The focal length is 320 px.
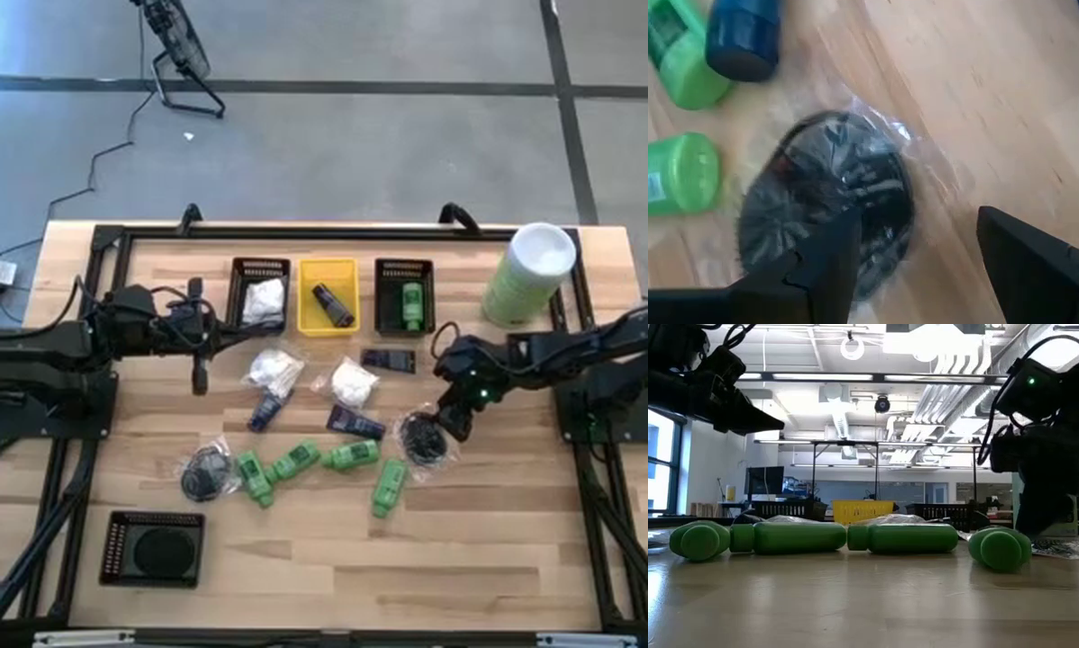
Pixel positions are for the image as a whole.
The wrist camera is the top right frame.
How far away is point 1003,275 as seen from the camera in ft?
0.28

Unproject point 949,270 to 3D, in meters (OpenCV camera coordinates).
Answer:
(0.030, 0.037, 0.107)

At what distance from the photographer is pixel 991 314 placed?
0.325 ft

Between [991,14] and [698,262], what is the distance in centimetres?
17.7

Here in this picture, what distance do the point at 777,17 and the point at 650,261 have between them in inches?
6.03

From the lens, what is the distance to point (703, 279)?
169 mm

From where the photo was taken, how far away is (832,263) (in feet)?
0.23

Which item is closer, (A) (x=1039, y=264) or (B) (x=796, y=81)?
(A) (x=1039, y=264)

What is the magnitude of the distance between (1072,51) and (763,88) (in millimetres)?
131

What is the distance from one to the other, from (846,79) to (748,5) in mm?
51

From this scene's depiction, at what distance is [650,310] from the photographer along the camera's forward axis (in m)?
0.04

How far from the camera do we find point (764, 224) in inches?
5.66

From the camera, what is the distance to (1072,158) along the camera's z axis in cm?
9.2

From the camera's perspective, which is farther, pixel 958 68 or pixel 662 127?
pixel 662 127

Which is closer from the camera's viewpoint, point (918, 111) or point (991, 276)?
point (991, 276)

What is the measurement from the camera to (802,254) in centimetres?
7.2

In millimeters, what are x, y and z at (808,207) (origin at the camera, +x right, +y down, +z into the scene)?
(-22, 18, 132)
